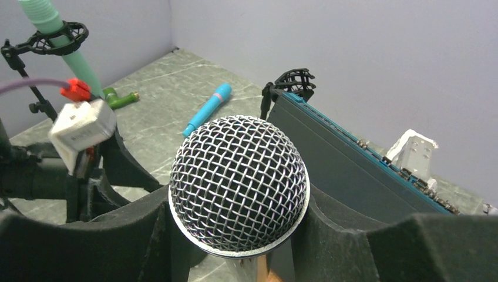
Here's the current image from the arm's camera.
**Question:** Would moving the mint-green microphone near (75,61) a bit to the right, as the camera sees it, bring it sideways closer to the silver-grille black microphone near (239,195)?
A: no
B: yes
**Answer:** B

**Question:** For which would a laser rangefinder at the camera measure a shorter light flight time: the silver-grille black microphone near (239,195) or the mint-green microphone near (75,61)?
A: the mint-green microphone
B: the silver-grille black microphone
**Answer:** B

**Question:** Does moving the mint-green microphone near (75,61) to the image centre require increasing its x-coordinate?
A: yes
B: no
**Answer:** A

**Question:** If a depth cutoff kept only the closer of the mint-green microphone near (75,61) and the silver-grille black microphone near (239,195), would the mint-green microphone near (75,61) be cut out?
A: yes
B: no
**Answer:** A

